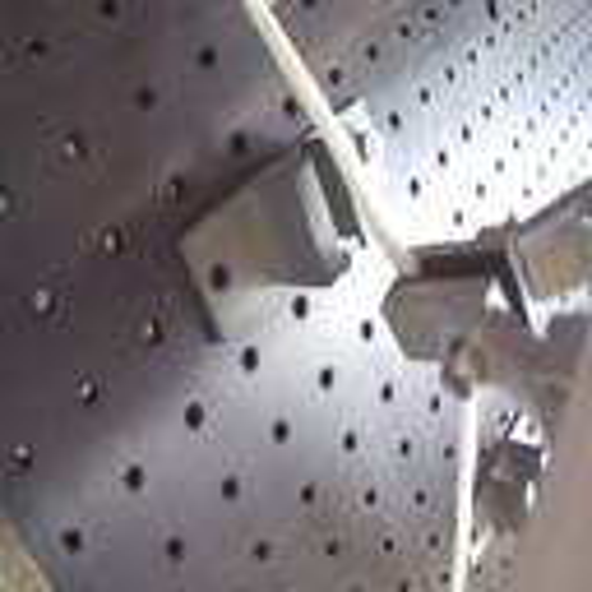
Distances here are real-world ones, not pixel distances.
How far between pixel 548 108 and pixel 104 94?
287 mm

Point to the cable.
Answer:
[321, 113]

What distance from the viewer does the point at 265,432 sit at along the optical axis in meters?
0.170

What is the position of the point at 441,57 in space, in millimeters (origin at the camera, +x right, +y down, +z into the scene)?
(70, -90, 223)

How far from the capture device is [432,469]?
0.228m

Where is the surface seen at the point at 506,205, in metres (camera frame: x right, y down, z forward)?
(0.119, -0.041, 0.262)

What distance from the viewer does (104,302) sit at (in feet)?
0.444

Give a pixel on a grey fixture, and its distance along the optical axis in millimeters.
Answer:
(275, 238), 159 millimeters

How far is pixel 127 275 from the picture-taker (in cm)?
13.9

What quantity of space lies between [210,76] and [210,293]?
5.4 cm

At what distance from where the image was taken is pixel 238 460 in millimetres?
164

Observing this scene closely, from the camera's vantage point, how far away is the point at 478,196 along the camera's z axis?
25.1 cm

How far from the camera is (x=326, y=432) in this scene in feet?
0.613

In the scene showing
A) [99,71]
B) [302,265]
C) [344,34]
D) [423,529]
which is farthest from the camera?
[423,529]

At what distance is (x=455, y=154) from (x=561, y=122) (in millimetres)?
144

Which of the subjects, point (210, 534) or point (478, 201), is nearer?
point (210, 534)

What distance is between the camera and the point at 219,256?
154 mm
